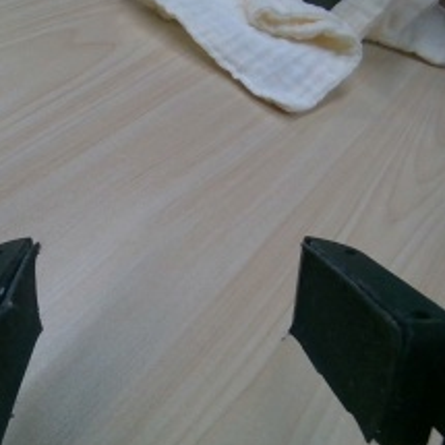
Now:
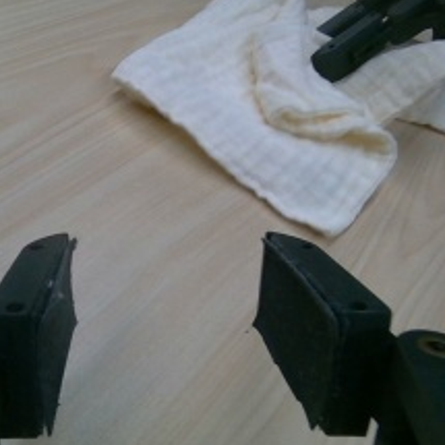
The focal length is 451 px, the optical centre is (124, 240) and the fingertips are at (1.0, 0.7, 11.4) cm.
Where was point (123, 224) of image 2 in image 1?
[106, 194]
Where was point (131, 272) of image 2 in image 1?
[114, 241]
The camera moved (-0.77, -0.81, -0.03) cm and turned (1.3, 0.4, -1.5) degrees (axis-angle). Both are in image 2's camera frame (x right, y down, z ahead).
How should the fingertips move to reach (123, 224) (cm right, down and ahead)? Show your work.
In image 1: (106, 194)
Lens distortion: small
Without the rotation = (106, 194) rotated by (-1.3, -0.4, 1.5) degrees = (104, 204)
Parallax in y = 204 - 224 = -20 px
Pixels from centre = 204 - 240 = -36 px
Depth = (focal length * move down - pixels from centre * move ahead) / parallax = (451 * (-0.81) - (-36) * (-0.03)) / (-20) = (-365.31 - 1.08) / (-20) = -366.39 / (-20) = 18.3 cm
Right of the camera = (x - centre x) * depth / focal length = (123 - 124) * 18.3 / 451 = 0.0 cm
Down from the camera = (y - centre y) * depth / focal length = (224 - 240) * 18.3 / 451 = -0.6 cm
From the fingertips = (right, down, depth) - fingertips = (0.0, -0.6, 18.3) - (1.0, 0.7, 11.4) = (-1.0, -1.3, 6.9) cm
Is that point where the fingertips would close? no
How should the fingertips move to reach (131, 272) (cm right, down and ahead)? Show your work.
In image 1: (114, 241)
Lens distortion: small
Without the rotation = (114, 241) rotated by (-1.3, -0.4, 1.5) degrees = (111, 251)
Parallax in y = 251 - 272 = -21 px
Pixels from centre = 251 - 240 = 11 px
Depth = (focal length * move down - pixels from centre * move ahead) / parallax = (451 * (-0.81) - 11 * (-0.03)) / (-21) = (-365.31 - (-0.33)) / (-21) = -364.98 / (-21) = 17.4 cm
Right of the camera = (x - centre x) * depth / focal length = (131 - 124) * 17.4 / 451 = 0.3 cm
Down from the camera = (y - centre y) * depth / focal length = (272 - 240) * 17.4 / 451 = 1.2 cm
From the fingertips = (right, down, depth) - fingertips = (0.3, 1.2, 17.4) - (1.0, 0.7, 11.4) = (-0.7, 0.5, 6.0) cm
Is that point where the fingertips would close? no
